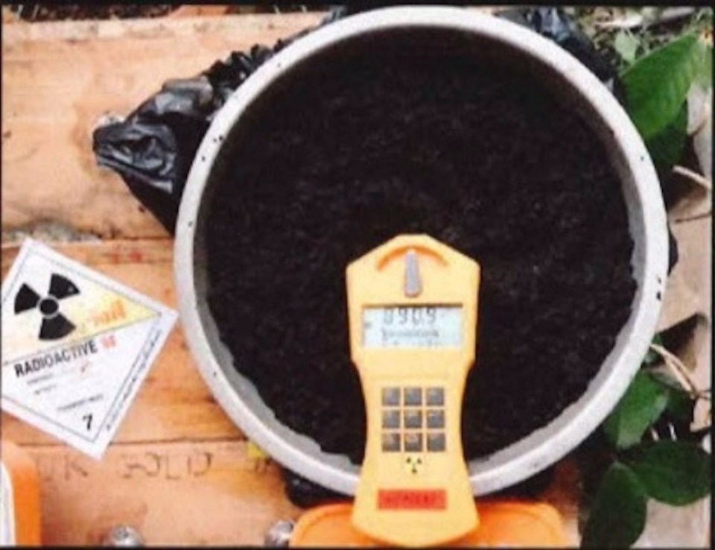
Question: Along whichever side is longest, how long is the yellow geiger counter at [413, 387]?
Answer: I'd say 0.5ft.

Question: Would you say the round metal bucket at [555, 81] is wider than 0.5ft? Answer yes or no.
Answer: yes

